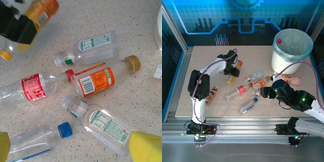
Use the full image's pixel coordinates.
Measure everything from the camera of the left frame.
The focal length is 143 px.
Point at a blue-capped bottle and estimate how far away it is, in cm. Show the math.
Position in the image: (40, 139)
Edges: (32, 129), (41, 153)
Span in pixels = √((41 - 32)² + (153 - 129)²) = 26 px
Real span ≈ 5.3 cm
Depth = focal length × real span / span in pixels = 143 × 5.3 / 26 = 29.1 cm
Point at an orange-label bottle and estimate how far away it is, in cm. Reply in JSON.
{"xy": [95, 81], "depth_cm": 30.2}
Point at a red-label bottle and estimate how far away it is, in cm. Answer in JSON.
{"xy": [33, 90], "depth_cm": 33.7}
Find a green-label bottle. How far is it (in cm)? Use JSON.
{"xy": [106, 128], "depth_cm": 26.3}
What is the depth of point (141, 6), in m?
0.422
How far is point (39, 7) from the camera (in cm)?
30.1
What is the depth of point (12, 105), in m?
0.369
